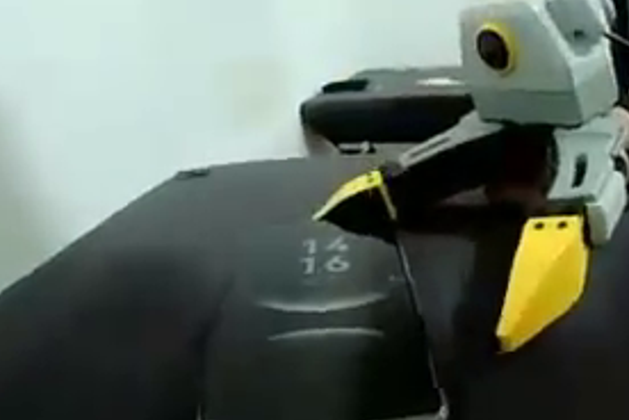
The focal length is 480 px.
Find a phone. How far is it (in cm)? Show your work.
Pixel: (320, 343)
Opposite edges: (213, 332), (425, 332)
Apparent size = 425 - 213 = 212 px
Actual size: about 8.1 cm
Depth = focal length * actual size / apparent size = 480 * 8.1 / 212 = 18.3 cm
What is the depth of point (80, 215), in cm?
34.2
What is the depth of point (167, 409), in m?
0.152
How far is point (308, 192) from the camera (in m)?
0.348
